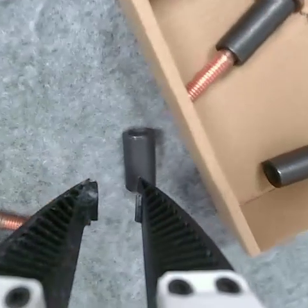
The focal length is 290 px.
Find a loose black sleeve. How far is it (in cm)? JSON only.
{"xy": [138, 157], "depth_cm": 16.5}
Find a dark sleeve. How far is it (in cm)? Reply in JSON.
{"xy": [244, 44], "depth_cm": 14.9}
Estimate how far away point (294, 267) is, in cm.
22.1
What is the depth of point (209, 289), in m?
0.07
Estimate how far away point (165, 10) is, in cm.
15.2
